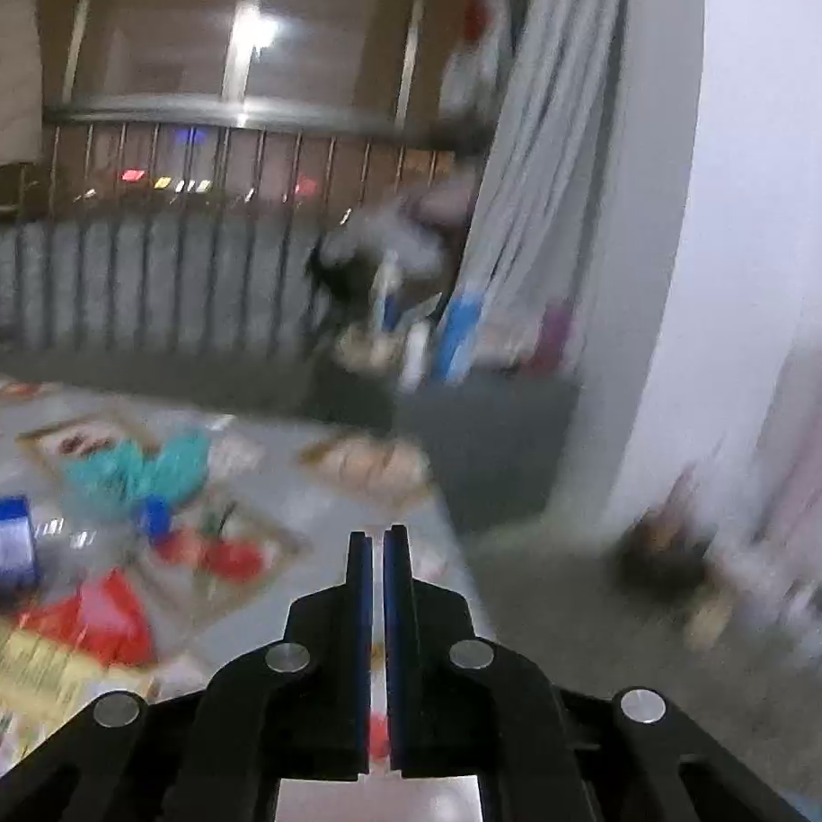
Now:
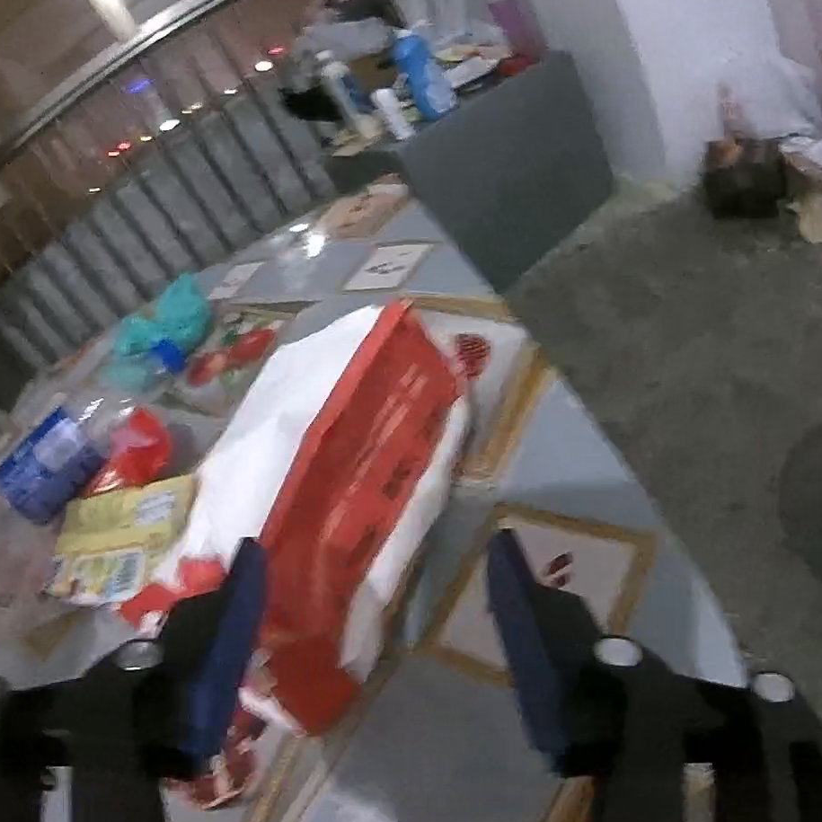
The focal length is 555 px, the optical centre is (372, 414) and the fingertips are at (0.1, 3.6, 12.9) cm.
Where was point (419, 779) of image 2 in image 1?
out of view
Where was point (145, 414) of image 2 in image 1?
[123, 584]
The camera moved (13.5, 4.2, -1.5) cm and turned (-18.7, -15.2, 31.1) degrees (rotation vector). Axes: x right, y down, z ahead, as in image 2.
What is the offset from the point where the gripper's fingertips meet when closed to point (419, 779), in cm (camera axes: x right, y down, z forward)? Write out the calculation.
In image 1: out of view, so can't triangulate
Depth by eye ≈ 14.7 cm
Right of the camera ≈ 1.5 cm
Down from the camera ≈ 11.5 cm
Offset = (right, down, depth) − fingertips = (1.5, 11.5, 14.7) − (0.1, 3.6, 12.9) = (1.4, 7.9, 1.8) cm
Between the fingers? no
